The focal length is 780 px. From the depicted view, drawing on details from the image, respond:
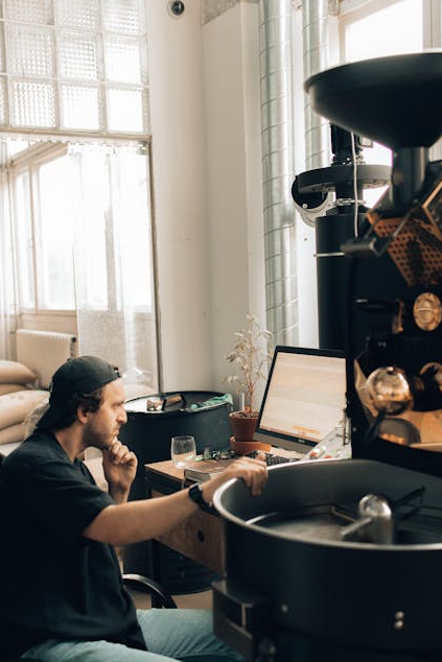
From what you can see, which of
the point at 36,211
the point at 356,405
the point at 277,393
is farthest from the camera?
the point at 36,211

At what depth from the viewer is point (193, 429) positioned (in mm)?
3464

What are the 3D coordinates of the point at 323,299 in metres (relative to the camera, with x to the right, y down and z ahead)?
(0.40, -0.13, 3.08)

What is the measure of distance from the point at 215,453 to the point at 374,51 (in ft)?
8.32

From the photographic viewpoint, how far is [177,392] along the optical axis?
13.4 ft

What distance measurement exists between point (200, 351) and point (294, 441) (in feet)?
6.33

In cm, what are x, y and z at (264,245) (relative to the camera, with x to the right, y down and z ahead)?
(22, -44, 399)

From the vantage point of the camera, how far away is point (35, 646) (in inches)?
66.2

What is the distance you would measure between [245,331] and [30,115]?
1520 mm

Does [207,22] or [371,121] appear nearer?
[371,121]

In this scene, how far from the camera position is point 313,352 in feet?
8.34

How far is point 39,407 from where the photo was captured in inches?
124

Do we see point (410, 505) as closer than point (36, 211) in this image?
Yes

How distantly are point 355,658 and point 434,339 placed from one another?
19.0 inches

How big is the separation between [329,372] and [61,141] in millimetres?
2220

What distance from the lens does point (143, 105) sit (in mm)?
4146

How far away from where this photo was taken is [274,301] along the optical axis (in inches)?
153

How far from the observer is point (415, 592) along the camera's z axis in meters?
0.95

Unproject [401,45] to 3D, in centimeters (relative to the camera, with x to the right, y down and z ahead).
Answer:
(91, -144, 395)

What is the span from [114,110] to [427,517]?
3252 millimetres

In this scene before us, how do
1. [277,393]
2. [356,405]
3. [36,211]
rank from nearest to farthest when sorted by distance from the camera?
[356,405]
[277,393]
[36,211]

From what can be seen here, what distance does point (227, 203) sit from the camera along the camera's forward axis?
419 centimetres

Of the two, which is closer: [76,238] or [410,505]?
[410,505]
